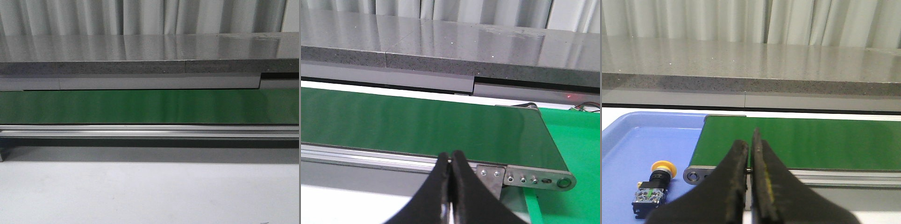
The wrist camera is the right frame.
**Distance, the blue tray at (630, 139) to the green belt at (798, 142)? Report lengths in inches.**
Approx. 13.4 in

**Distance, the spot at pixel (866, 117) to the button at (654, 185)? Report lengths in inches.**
Approx. 21.2 in

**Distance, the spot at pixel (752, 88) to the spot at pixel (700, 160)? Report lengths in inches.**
Approx. 12.4 in

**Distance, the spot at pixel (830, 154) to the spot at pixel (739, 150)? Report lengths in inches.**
Approx. 10.7 in

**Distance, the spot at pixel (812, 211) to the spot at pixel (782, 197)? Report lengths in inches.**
Approx. 0.4 in

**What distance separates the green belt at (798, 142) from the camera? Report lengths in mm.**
Approx. 368 mm

